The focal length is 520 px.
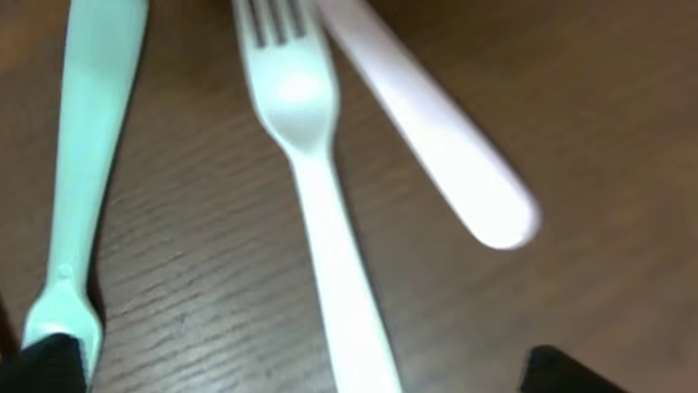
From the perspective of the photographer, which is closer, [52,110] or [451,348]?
[52,110]

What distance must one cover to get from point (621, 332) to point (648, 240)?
35mm

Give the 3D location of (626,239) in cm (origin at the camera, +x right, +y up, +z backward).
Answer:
(9.4, -1.5, -18.8)

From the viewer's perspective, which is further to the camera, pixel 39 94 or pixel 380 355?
pixel 380 355

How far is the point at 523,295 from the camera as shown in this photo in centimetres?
18.9

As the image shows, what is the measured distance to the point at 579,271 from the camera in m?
0.189

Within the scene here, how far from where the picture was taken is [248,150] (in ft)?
0.552

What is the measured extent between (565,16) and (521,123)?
0.115 ft

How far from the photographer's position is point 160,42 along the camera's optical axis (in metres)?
0.158

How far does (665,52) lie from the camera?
0.175m

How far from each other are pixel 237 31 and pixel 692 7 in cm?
14.3

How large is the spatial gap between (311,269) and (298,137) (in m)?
0.046

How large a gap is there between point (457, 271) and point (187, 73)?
11.2cm

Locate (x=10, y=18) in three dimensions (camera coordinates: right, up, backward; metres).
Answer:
(-0.106, 0.055, -0.152)

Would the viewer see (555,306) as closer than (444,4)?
No

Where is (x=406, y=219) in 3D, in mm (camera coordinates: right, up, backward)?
(19, -8, -179)

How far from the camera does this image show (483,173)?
6.97 inches

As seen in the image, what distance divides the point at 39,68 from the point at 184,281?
84 mm

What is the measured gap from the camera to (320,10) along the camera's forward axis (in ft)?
0.529

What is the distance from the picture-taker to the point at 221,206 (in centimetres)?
17.2

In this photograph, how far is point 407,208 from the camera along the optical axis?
17.8 cm
